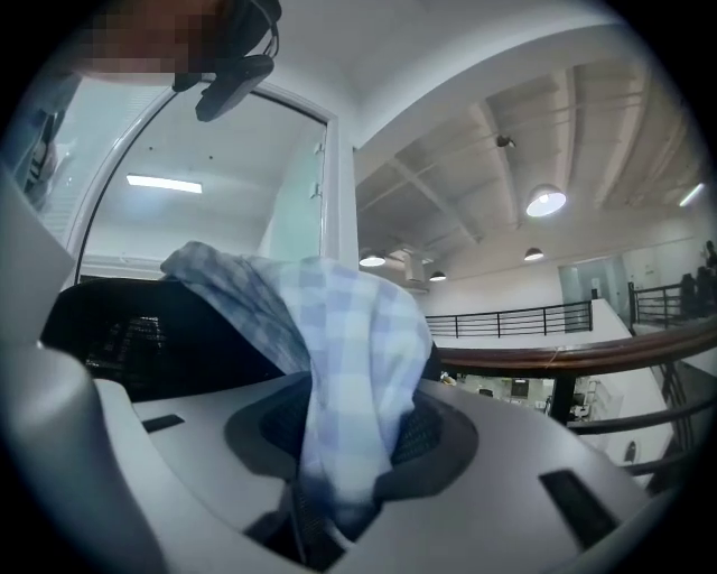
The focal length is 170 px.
Q1. How far is the surface at [473, 149] from me, looking through this camera?
A1. Roughly 6.0ft.

Q2. How far is the surface at [458, 186] from me, looking through this camera?
A2. Roughly 8.5ft.

Q3. How far is the surface at [474, 197] from me, looking through this camera?
A3. Roughly 9.2ft.

Q4. How far is the surface at [452, 270] from me, looking through this camera?
A4. Roughly 15.9ft.

Q5. How far is the surface at [508, 283] from me, looking through this camera?
A5. Roughly 12.3ft.

Q6. How far is the surface at [268, 183] from me, looking through this camera?
A6. Roughly 7.2ft.

